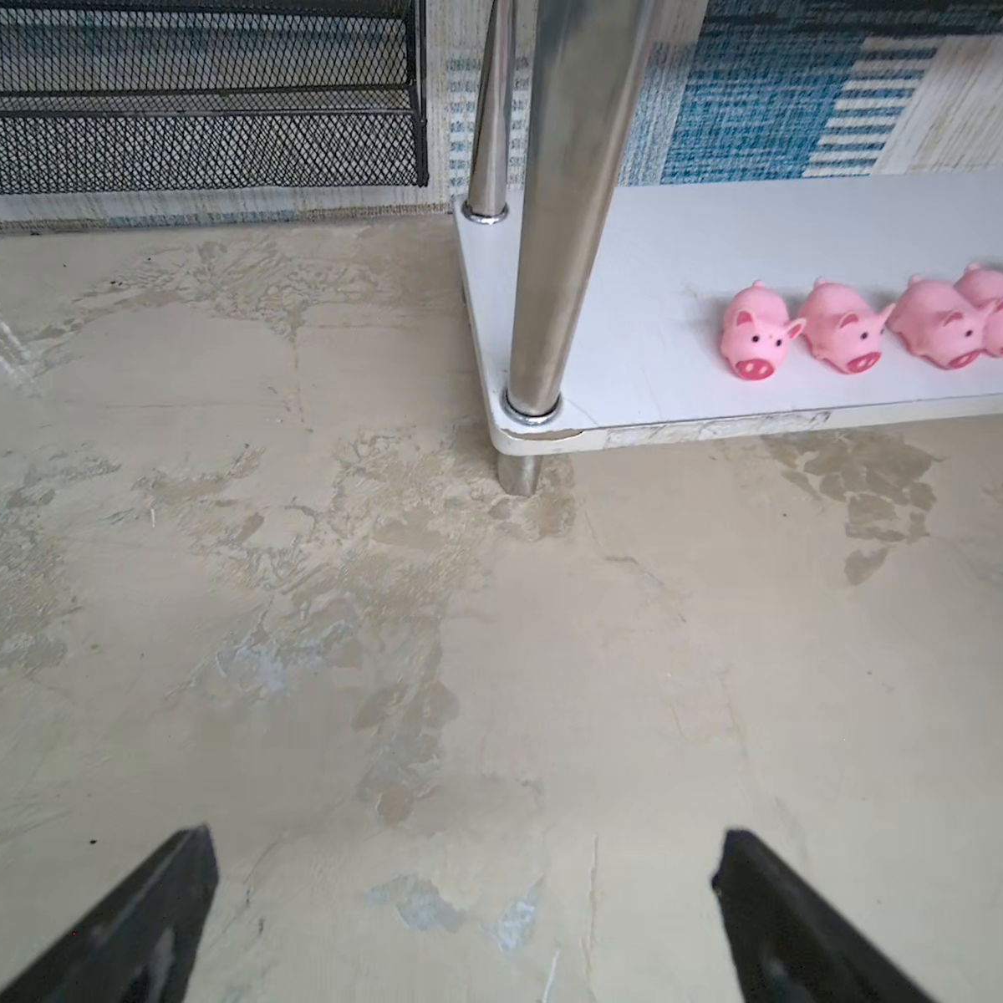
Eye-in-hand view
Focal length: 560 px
dist the small pink plastic pig near 756,328 to the tiny glossy pink plastic pig near 990,290	14.0cm
breadth of the small pink plastic pig near 756,328	3.6cm
the tiny glossy pink plastic pig near 990,290 range from camera	29.9cm
depth of the small pink plastic pig near 756,328	27.9cm
